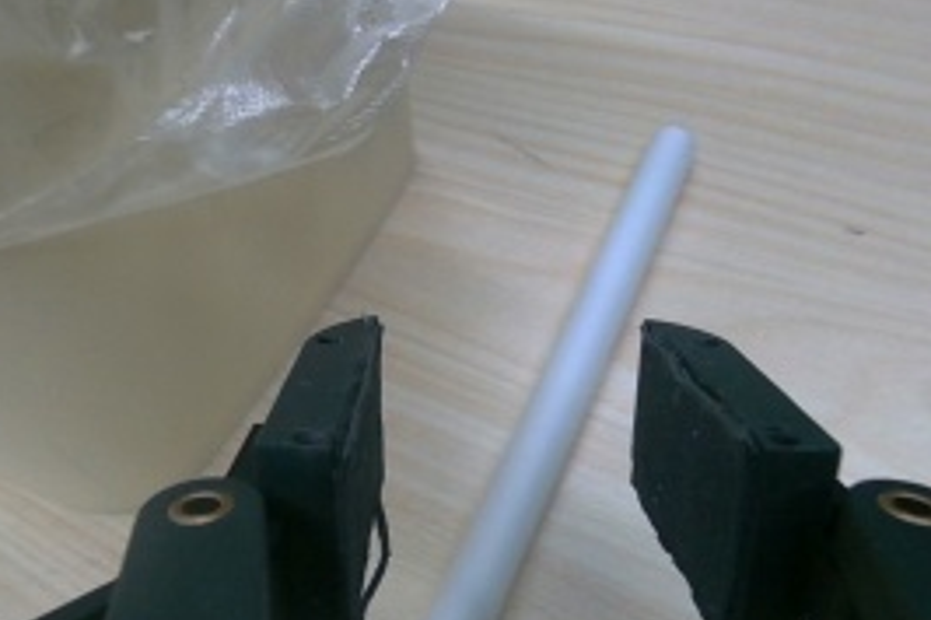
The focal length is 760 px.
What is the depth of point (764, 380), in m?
0.08
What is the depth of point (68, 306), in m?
0.12
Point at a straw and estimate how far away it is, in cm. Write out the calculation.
Position in the image: (579, 348)
Edge pixels: (516, 433), (570, 459)
Apparent size = √((570 - 516)² + (459 - 433)²) = 60 px
Physical size ≈ 1.3 cm
Distance from the camera = focal length · physical size / apparent size = 760 · 1.3 / 60 = 16.5 cm
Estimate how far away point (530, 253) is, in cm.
19.8
